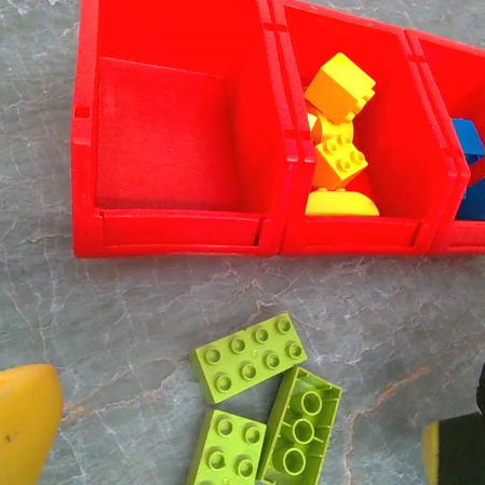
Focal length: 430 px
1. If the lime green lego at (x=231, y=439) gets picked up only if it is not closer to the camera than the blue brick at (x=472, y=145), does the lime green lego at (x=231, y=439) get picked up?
No.
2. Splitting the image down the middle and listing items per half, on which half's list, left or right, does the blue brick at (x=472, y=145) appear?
Right.
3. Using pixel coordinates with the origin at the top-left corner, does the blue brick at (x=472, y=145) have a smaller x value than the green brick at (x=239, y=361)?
No.
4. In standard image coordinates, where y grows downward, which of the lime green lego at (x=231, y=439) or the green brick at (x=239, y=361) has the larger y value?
The lime green lego.
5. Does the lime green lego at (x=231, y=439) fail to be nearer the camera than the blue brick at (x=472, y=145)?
No.
